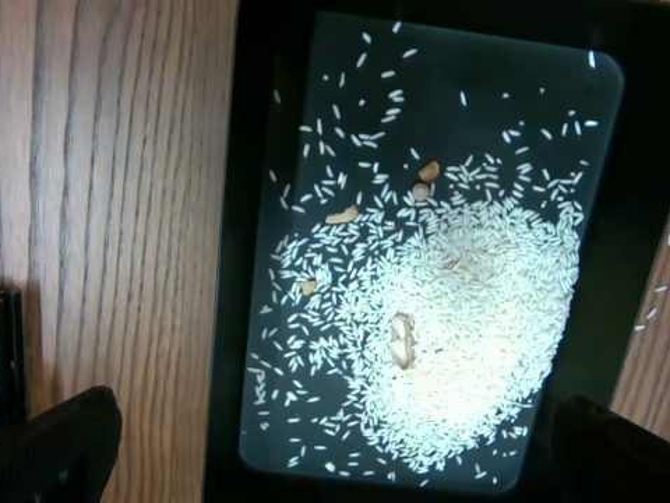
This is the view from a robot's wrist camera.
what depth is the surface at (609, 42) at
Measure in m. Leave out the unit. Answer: 0.208
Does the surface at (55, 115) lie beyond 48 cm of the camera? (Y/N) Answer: N.
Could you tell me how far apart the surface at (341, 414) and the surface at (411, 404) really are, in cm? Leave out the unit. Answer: 4.0
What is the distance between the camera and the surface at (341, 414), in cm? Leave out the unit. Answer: 25.7
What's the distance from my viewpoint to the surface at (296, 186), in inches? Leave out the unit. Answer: 8.9
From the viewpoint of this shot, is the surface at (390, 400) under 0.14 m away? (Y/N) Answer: N.
